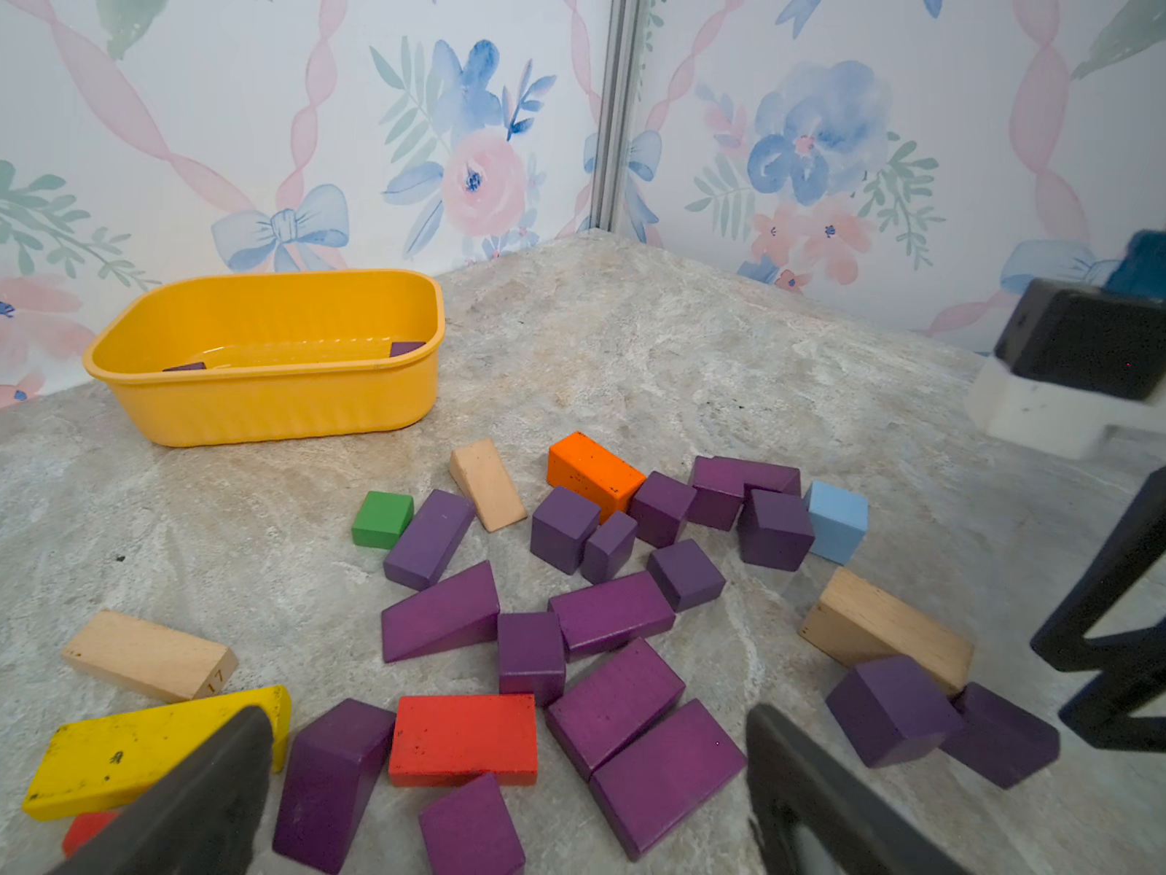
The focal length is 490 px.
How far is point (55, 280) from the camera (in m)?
0.41
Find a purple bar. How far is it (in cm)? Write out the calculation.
Pixel: (683, 760)
Endpoints: (609, 822), (721, 727)
Span in the image = √((721 - 609)² + (822 - 727)²) = 147 px
Real span ≈ 6.0 cm
Distance = focal length × real span / span in the image = 490 × 6.0 / 147 = 20.0 cm
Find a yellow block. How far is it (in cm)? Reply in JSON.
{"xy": [109, 755], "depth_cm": 19.7}
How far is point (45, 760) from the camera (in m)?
0.19
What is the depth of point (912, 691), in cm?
20.7
